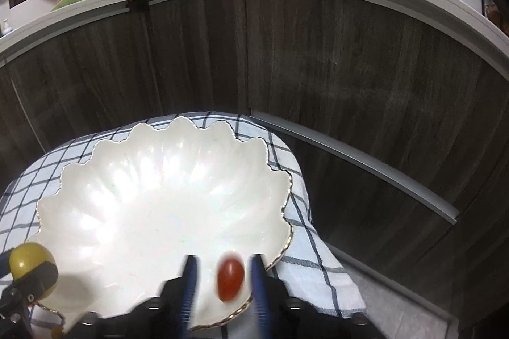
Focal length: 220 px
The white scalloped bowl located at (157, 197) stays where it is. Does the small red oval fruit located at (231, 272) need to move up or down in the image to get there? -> up
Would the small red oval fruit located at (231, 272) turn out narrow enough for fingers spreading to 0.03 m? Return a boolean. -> true
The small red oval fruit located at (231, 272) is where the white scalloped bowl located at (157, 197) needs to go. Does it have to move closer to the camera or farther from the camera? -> closer
